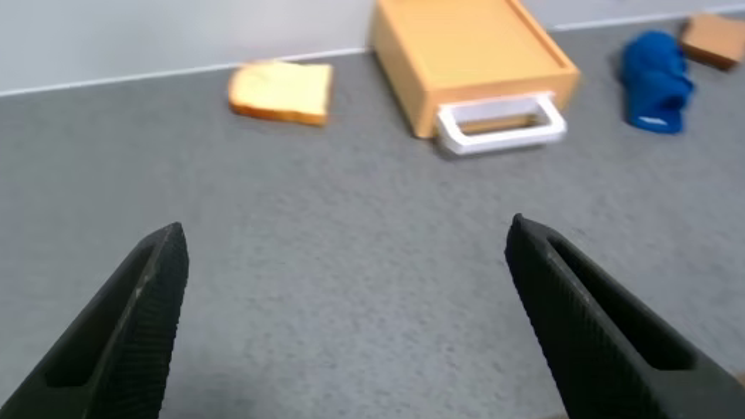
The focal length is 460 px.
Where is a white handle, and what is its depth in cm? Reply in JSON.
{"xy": [532, 104], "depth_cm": 56.6}
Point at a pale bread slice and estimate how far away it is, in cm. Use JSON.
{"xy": [280, 90], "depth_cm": 60.5}
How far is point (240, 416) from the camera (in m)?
0.395
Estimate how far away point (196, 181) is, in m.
0.542
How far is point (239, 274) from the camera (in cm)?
47.3
